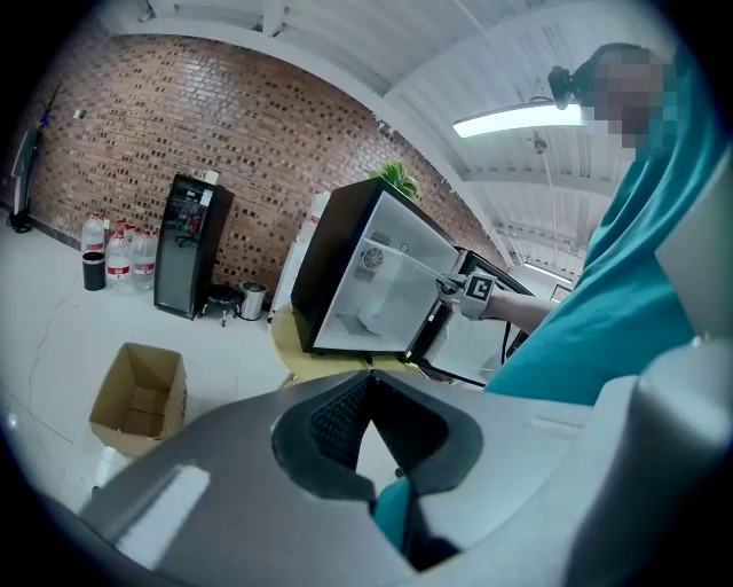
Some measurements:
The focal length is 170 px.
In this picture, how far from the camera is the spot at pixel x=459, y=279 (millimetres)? Close to 373 millimetres.
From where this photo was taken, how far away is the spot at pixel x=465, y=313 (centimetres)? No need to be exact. 34 centimetres, roughly.
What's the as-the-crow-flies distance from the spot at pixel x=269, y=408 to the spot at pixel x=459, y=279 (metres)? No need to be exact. My estimate is 0.41 metres.
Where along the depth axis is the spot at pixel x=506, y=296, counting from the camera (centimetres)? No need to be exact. Somewhere near 29 centimetres.
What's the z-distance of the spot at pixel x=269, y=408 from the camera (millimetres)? 55 millimetres.
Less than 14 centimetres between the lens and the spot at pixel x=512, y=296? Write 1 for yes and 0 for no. 0
